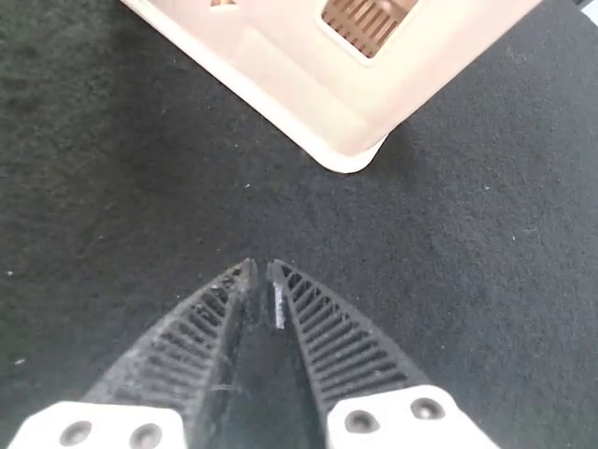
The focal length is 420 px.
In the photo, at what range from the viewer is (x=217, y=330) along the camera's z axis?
0.344 feet

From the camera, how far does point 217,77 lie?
0.18m

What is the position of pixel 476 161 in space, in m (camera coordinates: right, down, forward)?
(0.096, -0.030, 0.224)

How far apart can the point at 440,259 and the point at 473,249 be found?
21 mm

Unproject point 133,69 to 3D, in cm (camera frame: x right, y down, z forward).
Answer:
(-6.5, -6.1, 17.3)

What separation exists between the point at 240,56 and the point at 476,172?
5.21 inches

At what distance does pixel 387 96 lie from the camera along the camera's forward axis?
0.15 m

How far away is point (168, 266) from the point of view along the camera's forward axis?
15.2 centimetres

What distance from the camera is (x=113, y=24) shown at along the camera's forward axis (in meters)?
0.18

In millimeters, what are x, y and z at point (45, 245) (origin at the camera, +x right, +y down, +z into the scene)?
(-82, 9, 141)

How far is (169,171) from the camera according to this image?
0.538 ft

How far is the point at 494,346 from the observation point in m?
0.19

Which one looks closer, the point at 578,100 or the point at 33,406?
the point at 33,406

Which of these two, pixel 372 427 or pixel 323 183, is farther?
pixel 323 183

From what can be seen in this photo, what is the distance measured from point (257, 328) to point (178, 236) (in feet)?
0.15

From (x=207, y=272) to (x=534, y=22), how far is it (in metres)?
0.30

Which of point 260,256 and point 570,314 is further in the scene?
point 570,314

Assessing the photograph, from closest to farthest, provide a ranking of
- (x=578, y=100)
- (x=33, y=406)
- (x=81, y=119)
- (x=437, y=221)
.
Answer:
(x=33, y=406) < (x=81, y=119) < (x=437, y=221) < (x=578, y=100)

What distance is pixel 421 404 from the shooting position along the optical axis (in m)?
0.08

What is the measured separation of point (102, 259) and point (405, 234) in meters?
0.12

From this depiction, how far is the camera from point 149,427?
7.6cm

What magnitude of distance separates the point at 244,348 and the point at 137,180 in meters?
0.07

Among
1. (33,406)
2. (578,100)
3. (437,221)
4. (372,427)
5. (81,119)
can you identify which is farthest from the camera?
(578,100)
